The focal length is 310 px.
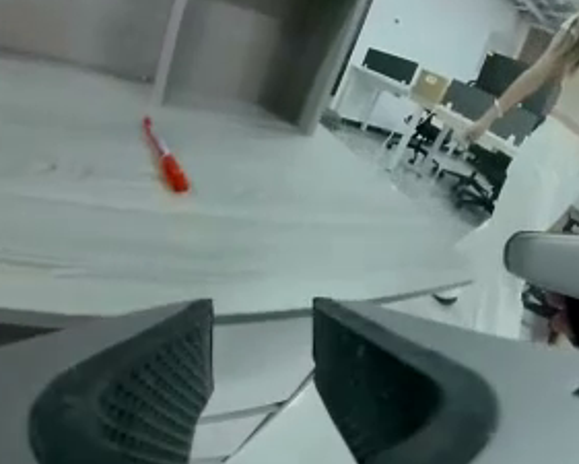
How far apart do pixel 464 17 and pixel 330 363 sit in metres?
4.893

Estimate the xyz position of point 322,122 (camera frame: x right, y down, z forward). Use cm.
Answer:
(38.9, -122.1, 333.8)

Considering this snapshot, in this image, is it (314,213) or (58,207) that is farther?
(314,213)

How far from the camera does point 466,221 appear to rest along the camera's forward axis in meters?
2.530

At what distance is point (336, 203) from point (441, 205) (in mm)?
2689

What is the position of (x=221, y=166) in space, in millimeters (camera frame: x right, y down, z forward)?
(-70, -66, 305)

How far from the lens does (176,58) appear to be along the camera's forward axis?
1.418 ft

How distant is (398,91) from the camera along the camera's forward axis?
267.8 centimetres

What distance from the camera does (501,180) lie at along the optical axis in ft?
8.194

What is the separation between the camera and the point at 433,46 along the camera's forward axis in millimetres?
3426

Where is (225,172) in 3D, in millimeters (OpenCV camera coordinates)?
(-63, -58, 298)

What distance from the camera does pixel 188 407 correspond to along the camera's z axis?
0.354 ft

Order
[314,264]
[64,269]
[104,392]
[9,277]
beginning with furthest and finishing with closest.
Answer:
1. [314,264]
2. [64,269]
3. [9,277]
4. [104,392]

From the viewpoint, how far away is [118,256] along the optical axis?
0.565 feet

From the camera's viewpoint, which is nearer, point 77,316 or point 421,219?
point 77,316

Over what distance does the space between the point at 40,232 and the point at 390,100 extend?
4.145 meters

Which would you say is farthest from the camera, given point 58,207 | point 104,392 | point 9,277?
point 58,207

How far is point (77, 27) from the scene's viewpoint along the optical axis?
34.5cm

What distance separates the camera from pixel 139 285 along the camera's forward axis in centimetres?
16.5

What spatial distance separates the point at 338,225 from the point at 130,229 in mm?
184

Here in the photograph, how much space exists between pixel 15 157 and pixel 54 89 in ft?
0.563

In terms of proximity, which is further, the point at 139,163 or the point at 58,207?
the point at 139,163

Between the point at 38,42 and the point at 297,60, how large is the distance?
0.452m
